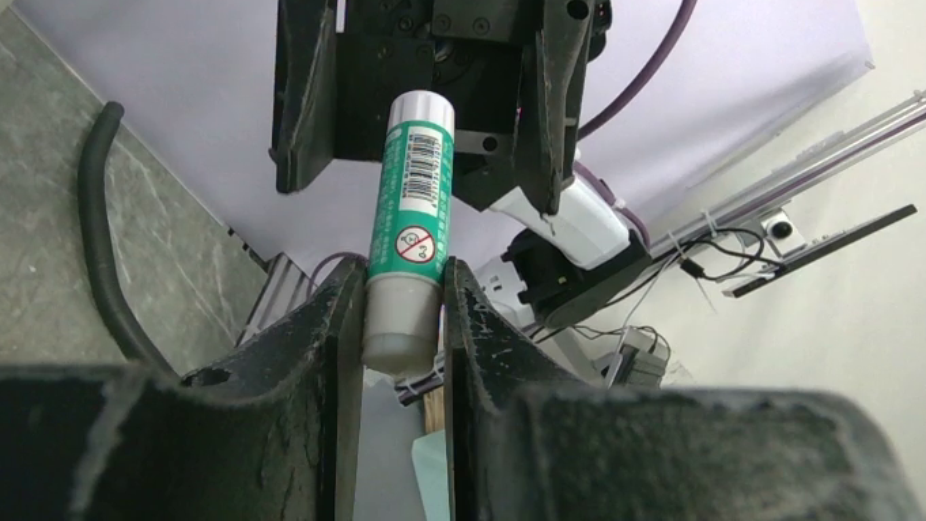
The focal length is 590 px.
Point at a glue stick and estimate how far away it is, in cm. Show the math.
Pixel: (412, 211)
Edges: (374, 230), (446, 236)
Span in pixels = sqrt((446 - 374)**2 + (236 - 230)**2) = 72 px
True span ~ 1.7 cm
Depth = focal length * true span / span in pixels = 590 * 1.7 / 72 = 13.9 cm
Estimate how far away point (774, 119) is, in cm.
85.2
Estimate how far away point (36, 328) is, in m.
0.494
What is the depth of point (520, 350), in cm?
8.6
